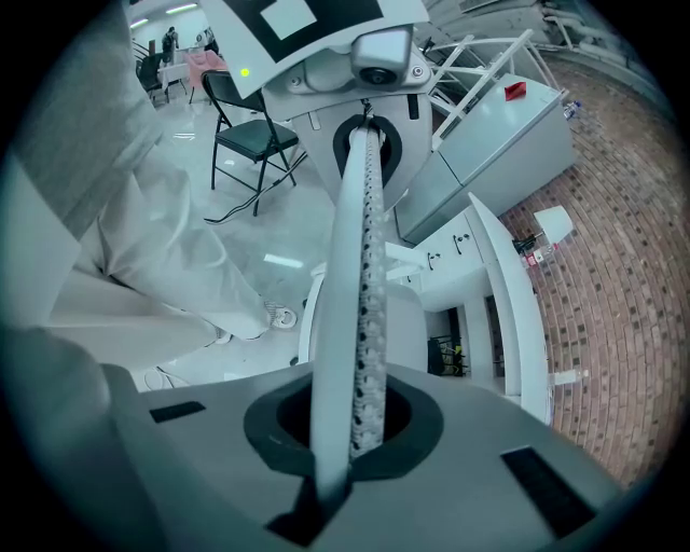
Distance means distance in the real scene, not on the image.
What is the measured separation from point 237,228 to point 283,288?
483 millimetres

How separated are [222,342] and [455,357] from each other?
5.201 ft

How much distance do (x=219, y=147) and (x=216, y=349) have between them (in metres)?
1.669

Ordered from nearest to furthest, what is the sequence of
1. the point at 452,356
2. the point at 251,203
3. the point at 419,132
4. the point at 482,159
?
the point at 419,132 → the point at 482,159 → the point at 251,203 → the point at 452,356

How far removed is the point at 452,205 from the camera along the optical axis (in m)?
0.972

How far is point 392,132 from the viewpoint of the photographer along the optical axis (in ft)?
0.267

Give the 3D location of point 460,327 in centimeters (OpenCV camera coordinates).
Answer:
(93.7, 42.1, 115.8)

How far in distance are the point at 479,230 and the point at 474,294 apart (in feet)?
1.514

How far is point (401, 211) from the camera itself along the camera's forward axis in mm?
1402

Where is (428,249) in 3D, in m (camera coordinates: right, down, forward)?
(0.476, -0.158, 0.895)

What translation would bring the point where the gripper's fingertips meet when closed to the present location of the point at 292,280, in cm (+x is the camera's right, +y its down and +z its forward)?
(-30.2, -2.8, 78.3)

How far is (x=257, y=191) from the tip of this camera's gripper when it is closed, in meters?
1.041

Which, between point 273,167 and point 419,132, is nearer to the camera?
point 419,132

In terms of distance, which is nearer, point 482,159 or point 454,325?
point 482,159

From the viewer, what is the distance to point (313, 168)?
1.312 meters

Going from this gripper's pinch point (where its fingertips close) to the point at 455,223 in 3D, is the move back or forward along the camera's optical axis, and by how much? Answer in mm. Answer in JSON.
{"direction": "forward", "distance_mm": 629}

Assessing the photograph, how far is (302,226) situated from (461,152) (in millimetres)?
1205

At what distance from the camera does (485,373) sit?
0.705 meters

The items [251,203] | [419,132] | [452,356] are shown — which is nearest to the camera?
[419,132]

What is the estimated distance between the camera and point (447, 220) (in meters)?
1.106

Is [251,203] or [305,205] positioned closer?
[251,203]

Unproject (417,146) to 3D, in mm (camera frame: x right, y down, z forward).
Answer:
(46, -86, 85)

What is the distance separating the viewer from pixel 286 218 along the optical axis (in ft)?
3.344

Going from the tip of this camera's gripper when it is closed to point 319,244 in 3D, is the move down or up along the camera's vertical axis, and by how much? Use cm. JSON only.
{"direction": "up", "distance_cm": 26.4}

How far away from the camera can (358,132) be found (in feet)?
0.293

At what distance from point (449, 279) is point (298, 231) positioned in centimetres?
92.7

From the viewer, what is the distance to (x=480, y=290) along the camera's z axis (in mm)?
794
